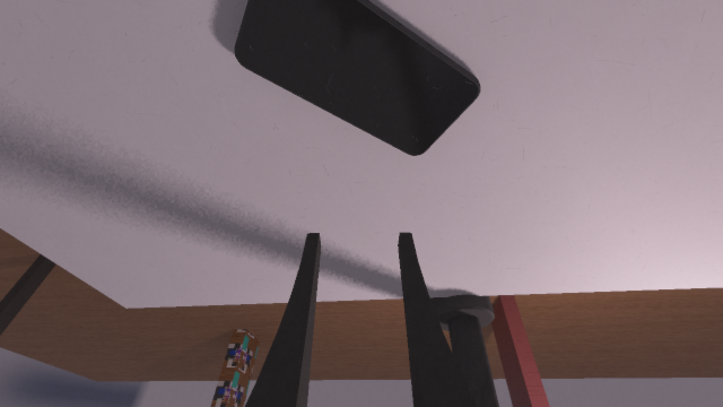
From the end effector fingertips to the phone near <357, 67> it is 118 mm.
The Euclidean distance from the gripper fingertips to the spot at pixel <668, 57> is 232 mm.
The arm's lateral step to align the jaws with the spot at pixel <566, 213> is 206 mm to the right.
To reach the spot at pixel <198, 28>, the hand has to go left.
The approach depth from the fingertips to the spot at pixel <198, 28> is about 124 mm.
The gripper's remaining advance to be level with the spot at pixel <566, 213> is 120 mm.
